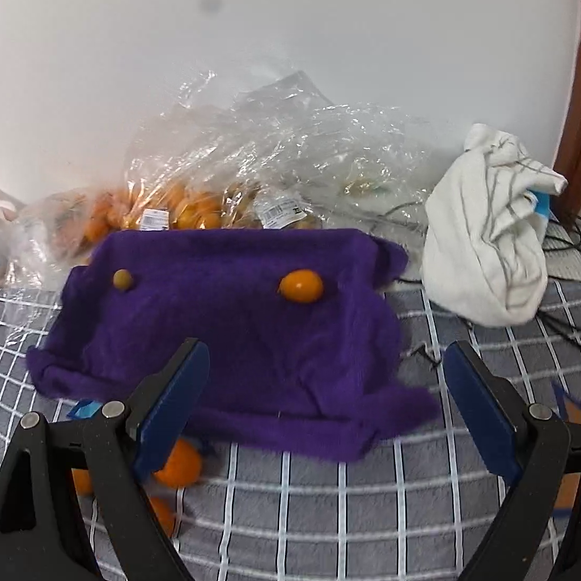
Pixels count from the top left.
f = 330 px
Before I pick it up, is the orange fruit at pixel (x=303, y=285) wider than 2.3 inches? no
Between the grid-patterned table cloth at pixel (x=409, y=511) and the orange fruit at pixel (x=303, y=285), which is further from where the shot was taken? the orange fruit
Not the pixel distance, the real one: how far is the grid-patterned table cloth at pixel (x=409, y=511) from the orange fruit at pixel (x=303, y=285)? 8.6 inches
